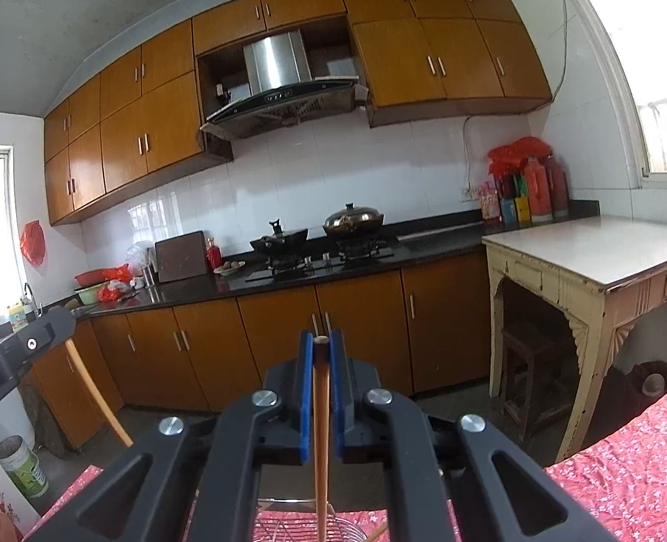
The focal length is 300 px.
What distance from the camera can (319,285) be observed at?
1291mm

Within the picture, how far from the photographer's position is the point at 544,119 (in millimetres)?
1362

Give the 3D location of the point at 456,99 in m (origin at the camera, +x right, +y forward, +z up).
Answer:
(0.630, 1.257, 0.860)

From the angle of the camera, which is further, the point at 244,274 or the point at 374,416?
the point at 244,274

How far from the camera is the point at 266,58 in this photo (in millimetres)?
1307

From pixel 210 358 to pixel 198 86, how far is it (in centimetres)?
147.6

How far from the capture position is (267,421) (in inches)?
2.85

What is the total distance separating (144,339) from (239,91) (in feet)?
5.382

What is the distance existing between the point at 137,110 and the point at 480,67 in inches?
78.05

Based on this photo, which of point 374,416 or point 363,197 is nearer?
point 374,416

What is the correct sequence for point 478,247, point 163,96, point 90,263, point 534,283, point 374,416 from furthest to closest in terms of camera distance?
1. point 90,263
2. point 163,96
3. point 478,247
4. point 534,283
5. point 374,416

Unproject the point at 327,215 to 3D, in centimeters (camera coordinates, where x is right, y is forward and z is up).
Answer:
(-3.7, 178.7, 33.0)

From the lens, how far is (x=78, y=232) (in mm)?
1896

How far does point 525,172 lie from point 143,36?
2.526 metres

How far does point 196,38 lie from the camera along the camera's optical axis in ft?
4.069

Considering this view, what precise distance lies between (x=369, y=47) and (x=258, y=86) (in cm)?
62.4

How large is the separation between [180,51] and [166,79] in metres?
0.193

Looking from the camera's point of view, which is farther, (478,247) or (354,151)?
(354,151)

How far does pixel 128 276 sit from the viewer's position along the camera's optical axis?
73.09 inches

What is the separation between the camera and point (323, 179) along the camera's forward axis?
1745 millimetres

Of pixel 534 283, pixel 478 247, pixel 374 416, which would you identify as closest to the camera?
pixel 374 416

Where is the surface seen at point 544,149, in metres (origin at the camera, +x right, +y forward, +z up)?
(1.271, 1.373, 0.714)

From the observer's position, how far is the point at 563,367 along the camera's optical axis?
1130 mm
